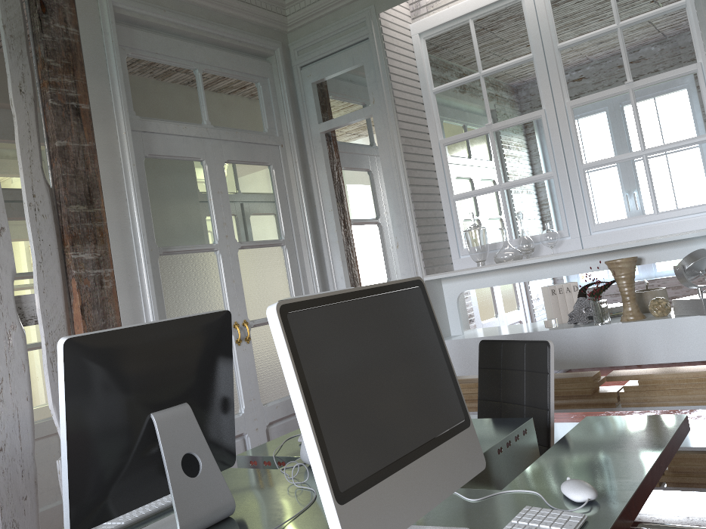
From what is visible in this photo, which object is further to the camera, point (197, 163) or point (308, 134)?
point (308, 134)

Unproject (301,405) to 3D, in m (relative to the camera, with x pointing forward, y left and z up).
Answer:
(1.05, 0.08, -0.22)

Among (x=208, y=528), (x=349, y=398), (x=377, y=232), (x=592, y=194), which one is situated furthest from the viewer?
(x=377, y=232)

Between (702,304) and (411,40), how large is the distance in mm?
2121

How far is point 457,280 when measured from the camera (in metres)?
3.67

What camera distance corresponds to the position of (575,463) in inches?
61.9

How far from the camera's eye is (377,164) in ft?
15.3

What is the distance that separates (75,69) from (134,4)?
0.49 metres

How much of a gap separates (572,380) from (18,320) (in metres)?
2.40

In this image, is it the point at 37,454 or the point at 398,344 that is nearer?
the point at 398,344

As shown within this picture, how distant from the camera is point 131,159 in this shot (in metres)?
2.90

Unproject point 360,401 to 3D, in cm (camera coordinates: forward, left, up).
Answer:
(116, -1, -23)

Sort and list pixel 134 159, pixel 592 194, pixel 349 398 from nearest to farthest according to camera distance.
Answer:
pixel 349 398
pixel 134 159
pixel 592 194

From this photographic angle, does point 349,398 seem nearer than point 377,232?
Yes

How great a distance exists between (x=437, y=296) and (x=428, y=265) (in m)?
0.19

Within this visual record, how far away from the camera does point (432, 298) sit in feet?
11.9

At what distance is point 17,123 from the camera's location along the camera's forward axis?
2.57 meters

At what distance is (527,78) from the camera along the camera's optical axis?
3.53 metres

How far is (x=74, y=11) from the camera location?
9.20 feet

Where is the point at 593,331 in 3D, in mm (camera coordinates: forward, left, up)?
(3086, -1096, -303)

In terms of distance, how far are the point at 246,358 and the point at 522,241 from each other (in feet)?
4.98

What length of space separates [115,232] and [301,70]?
1.67 metres

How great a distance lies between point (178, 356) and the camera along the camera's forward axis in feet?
5.27
